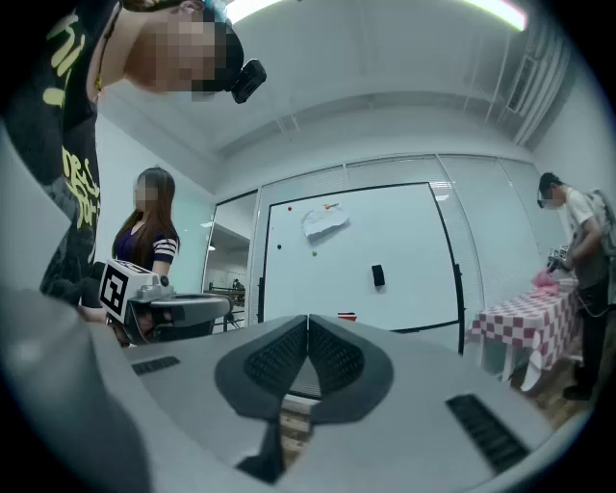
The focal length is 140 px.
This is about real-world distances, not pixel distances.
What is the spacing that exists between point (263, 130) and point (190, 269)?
2.346 meters

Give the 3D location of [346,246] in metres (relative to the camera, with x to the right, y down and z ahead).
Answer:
(0.228, 0.012, 0.794)

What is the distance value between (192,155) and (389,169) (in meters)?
2.865

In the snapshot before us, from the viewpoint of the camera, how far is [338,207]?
2.938ft

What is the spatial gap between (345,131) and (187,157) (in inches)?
96.30

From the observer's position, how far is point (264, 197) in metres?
1.757

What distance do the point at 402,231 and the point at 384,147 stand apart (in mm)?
1441

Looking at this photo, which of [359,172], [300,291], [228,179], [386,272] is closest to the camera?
[386,272]

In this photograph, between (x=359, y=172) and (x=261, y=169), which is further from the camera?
(x=261, y=169)

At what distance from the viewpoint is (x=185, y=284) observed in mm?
1435

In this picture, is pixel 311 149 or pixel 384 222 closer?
pixel 384 222

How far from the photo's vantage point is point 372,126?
170.0 centimetres

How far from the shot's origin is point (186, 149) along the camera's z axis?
1.667 meters

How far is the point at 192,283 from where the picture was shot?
60.01 inches

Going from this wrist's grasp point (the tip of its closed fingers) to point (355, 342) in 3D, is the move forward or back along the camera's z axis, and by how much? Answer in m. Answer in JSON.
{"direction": "back", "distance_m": 0.041}

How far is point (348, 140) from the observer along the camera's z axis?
67.09 inches

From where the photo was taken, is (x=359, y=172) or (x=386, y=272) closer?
(x=386, y=272)

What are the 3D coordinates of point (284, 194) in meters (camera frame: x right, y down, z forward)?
(-0.259, -0.595, 1.679)

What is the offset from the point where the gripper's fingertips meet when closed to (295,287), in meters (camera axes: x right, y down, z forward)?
(-0.050, 0.193, 0.693)

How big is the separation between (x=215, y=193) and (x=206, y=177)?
1.005 feet

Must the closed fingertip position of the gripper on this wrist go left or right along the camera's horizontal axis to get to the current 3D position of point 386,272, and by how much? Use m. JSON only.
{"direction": "right", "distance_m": 0.417}

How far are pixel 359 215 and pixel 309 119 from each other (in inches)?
87.20

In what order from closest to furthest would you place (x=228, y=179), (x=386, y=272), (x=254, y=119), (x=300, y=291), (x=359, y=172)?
(x=386, y=272) < (x=300, y=291) < (x=359, y=172) < (x=254, y=119) < (x=228, y=179)

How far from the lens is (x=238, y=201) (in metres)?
2.046

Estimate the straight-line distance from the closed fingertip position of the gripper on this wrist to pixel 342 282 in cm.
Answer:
67.3

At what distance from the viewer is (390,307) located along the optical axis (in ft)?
2.028

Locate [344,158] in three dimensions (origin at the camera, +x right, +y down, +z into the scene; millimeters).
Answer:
(464, -1045, 1605)
